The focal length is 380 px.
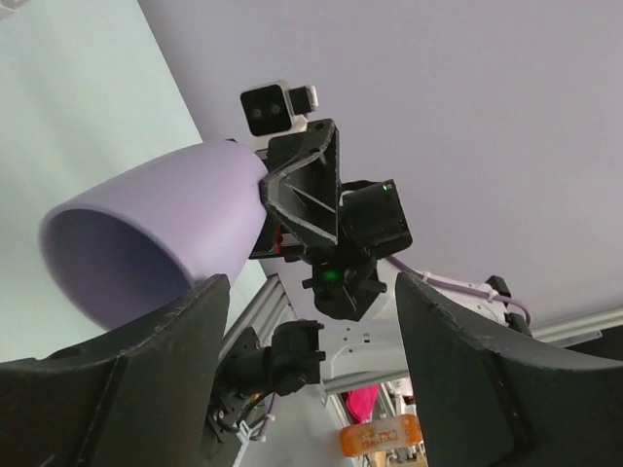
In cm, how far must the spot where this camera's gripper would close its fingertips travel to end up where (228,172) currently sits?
7.5

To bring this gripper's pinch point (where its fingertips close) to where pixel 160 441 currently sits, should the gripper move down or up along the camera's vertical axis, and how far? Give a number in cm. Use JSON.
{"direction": "down", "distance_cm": 2.9}

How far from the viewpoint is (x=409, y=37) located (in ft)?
2.24

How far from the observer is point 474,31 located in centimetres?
66.1

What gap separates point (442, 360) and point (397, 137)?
0.69 m

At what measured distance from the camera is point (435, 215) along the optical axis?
76.4cm

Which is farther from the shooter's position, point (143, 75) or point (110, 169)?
point (143, 75)

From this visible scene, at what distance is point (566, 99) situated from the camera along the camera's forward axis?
664mm

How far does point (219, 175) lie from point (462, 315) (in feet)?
0.42

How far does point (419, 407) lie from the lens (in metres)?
0.12

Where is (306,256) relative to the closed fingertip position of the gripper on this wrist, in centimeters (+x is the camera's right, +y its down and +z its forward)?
(-0.7, 0.2, 22.5)

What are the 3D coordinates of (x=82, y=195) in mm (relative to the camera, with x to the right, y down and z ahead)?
(-90, -16, 147)

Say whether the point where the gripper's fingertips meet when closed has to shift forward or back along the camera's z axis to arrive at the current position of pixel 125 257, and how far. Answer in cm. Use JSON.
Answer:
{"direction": "forward", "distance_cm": 3.9}

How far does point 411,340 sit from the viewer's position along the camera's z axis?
0.13 metres

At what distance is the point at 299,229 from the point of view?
236 millimetres

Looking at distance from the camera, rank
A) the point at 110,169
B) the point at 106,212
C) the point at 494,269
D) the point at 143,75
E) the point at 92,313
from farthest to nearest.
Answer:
the point at 494,269 → the point at 143,75 → the point at 110,169 → the point at 92,313 → the point at 106,212

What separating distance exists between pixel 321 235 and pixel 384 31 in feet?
1.93

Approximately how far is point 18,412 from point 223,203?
0.411ft

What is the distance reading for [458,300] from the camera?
1.450 ft

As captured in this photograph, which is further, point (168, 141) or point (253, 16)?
point (253, 16)

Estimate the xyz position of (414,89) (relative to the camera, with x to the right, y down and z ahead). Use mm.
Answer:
(185, -273, 705)

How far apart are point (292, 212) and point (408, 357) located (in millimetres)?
124

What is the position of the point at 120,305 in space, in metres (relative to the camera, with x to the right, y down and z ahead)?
(-0.095, 0.033, 0.184)

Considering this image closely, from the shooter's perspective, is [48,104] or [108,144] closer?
[48,104]

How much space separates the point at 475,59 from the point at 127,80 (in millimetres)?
588

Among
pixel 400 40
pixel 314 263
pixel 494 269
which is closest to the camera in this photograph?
pixel 314 263

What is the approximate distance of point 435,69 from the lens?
68.9 centimetres
